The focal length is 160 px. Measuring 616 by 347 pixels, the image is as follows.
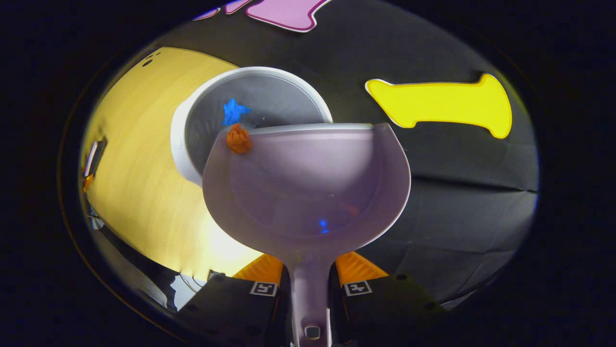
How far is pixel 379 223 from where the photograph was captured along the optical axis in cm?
12.1

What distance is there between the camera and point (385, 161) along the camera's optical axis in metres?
0.156

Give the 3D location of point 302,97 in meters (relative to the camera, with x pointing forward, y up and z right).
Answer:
(0.227, 0.152, -0.010)

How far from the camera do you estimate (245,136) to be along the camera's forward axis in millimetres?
158

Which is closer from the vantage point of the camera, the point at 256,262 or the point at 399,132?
the point at 256,262

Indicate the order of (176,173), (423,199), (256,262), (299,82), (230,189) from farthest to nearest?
1. (423,199)
2. (176,173)
3. (299,82)
4. (230,189)
5. (256,262)

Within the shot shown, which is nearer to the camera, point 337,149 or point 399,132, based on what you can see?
point 337,149

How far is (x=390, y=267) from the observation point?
0.462 metres

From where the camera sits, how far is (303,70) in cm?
25.5

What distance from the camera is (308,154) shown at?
167 millimetres

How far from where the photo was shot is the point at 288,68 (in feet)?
0.861

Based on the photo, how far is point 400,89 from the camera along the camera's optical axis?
0.642 ft

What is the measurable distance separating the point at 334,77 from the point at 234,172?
275 millimetres

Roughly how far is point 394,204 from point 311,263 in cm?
9.3

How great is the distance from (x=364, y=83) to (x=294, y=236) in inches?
12.19

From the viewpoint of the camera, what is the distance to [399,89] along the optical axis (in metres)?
0.197

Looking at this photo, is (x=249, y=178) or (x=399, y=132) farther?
(x=399, y=132)

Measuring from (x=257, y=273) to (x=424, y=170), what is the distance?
0.511 m

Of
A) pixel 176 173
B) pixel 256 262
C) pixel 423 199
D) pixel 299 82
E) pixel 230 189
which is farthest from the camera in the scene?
pixel 423 199

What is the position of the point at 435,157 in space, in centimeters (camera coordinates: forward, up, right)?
(31.1, 6.1, 34.3)

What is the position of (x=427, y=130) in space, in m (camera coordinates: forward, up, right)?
(0.252, 0.116, 0.261)

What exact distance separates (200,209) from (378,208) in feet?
1.230

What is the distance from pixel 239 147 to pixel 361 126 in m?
0.144
